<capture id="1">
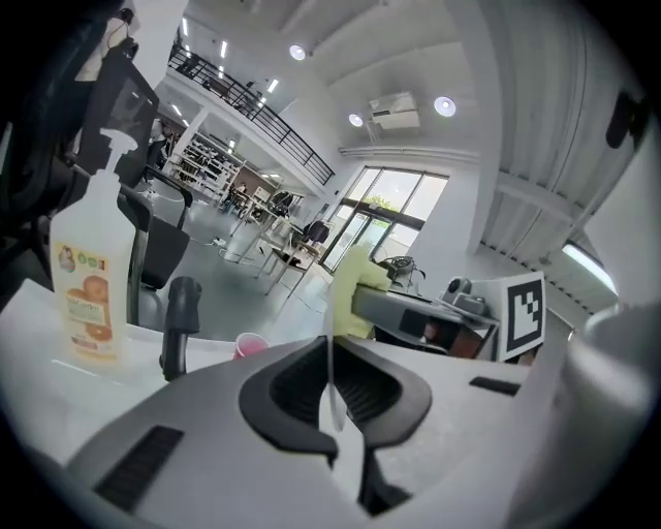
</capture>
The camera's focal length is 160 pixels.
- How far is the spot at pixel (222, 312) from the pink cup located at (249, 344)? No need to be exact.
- Around 92 cm.
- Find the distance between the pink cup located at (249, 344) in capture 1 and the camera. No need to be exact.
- Around 28 cm.
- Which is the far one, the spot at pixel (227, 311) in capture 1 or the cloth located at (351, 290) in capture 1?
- The spot at pixel (227, 311) in capture 1.
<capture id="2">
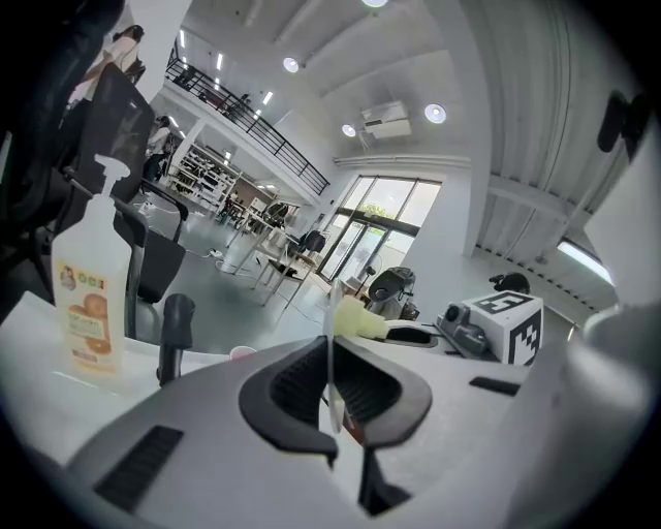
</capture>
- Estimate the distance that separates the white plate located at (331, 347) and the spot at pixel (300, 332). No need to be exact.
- Around 160 cm.
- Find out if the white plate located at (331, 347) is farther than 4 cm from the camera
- Yes.
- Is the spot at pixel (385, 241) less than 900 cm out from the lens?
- Yes.
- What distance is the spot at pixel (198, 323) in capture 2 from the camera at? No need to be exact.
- Around 81 cm.
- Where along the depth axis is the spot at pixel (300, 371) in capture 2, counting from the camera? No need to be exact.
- Around 7 cm.
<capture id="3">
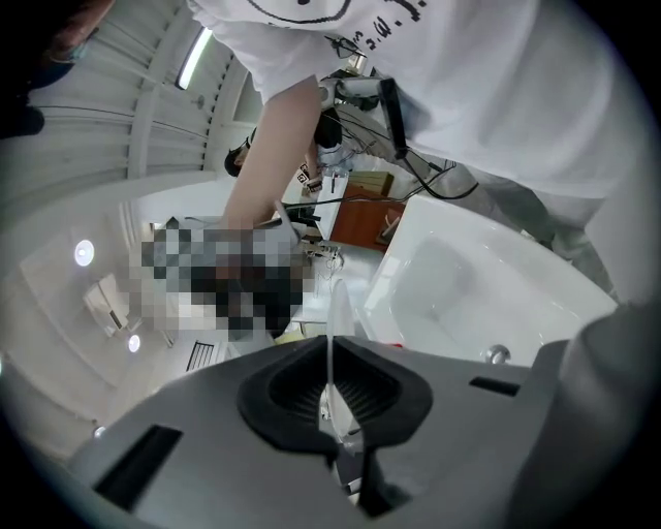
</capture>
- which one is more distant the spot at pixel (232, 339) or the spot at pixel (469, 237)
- The spot at pixel (469, 237).
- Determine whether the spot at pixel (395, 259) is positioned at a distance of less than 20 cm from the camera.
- No.
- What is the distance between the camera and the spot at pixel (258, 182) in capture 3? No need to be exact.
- Around 17 cm.
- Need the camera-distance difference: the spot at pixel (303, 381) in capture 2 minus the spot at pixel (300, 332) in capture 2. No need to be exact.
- Around -145 cm.
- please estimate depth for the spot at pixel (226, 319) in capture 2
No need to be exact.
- Around 102 cm.
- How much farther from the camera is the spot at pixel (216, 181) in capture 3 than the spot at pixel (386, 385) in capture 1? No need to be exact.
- 259 cm.
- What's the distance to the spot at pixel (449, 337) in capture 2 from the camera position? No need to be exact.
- Around 12 cm.
